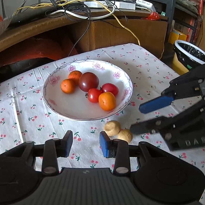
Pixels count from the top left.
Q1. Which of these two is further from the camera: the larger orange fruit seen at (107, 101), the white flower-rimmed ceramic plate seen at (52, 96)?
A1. the white flower-rimmed ceramic plate

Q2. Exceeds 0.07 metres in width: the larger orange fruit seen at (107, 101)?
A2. no

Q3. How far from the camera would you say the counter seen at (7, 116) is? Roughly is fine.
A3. about 24 centimetres

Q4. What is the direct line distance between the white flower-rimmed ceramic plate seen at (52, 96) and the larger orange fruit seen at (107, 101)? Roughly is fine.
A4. about 11 centimetres

